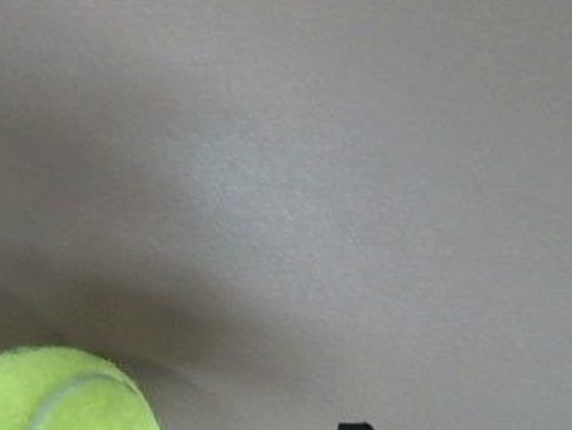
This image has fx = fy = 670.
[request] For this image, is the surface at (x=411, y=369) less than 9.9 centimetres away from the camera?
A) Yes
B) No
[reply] B
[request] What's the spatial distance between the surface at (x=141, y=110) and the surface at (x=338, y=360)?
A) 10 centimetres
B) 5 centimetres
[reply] A
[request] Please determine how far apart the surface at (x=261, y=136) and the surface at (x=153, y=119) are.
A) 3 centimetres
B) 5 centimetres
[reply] A
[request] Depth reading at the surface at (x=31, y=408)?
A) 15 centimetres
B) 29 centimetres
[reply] A
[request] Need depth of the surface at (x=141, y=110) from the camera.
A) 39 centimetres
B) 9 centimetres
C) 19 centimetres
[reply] C
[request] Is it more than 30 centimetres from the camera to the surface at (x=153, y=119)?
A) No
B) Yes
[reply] A
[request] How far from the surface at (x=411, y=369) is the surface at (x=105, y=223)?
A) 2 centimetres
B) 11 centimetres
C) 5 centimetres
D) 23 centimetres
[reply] B
